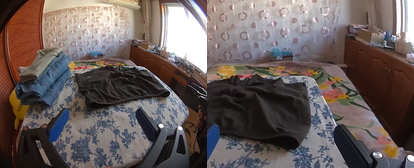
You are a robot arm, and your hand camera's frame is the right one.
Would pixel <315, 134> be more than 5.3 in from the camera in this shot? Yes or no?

Yes

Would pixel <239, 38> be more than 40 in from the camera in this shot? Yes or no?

Yes

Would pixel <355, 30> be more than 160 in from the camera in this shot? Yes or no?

No

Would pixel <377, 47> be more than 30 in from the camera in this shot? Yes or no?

Yes

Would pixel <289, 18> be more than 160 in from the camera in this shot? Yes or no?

No

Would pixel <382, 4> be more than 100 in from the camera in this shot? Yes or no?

No

